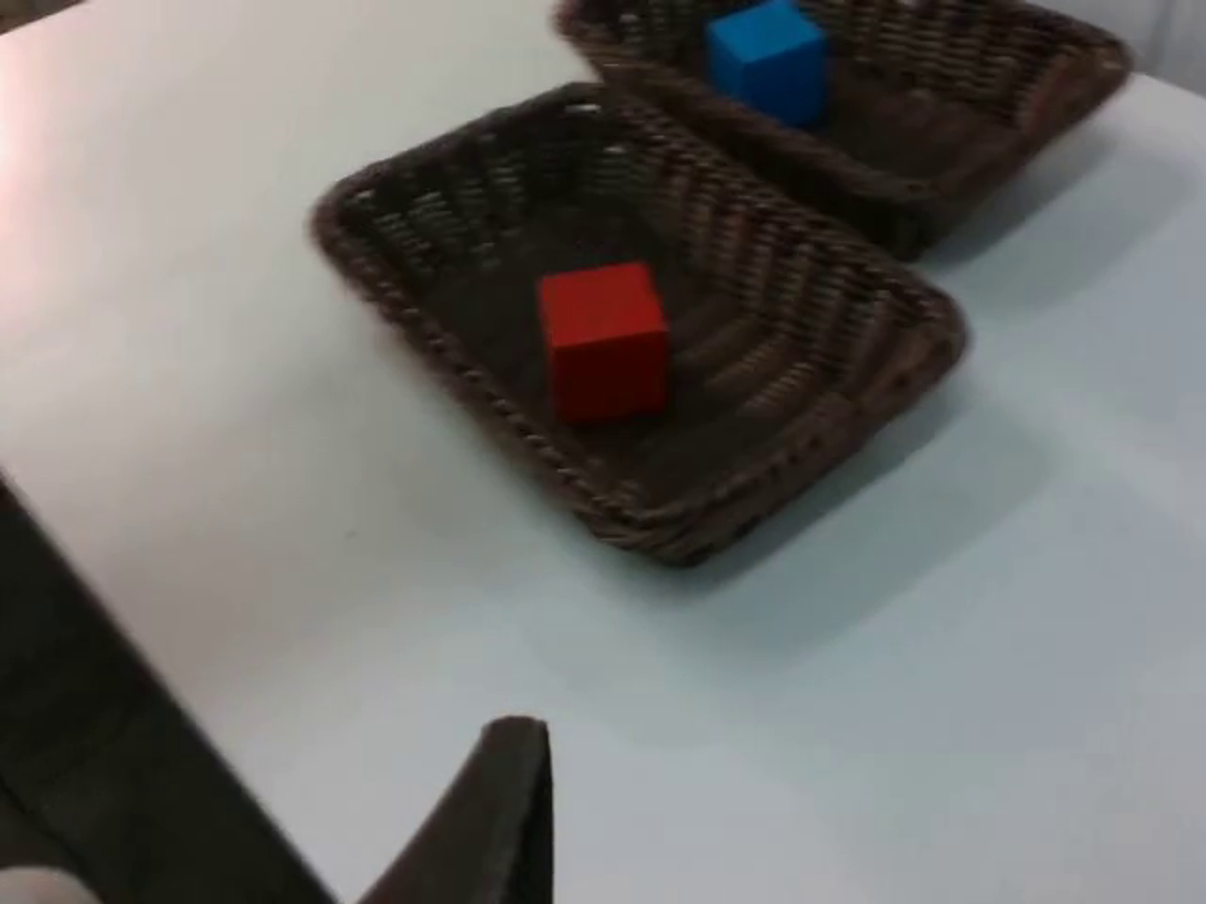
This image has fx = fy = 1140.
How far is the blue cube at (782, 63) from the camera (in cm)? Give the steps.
Actual span ≈ 6.4 cm
Edges: (709, 63), (824, 63)
Span in pixels = 824 - 709 = 115 px
Depth = focal length × actual span / span in pixels = 1140 × 6.4 / 115 = 63.4 cm
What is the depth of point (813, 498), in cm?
50.8
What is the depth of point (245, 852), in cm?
118.5
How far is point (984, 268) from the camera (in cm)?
60.6
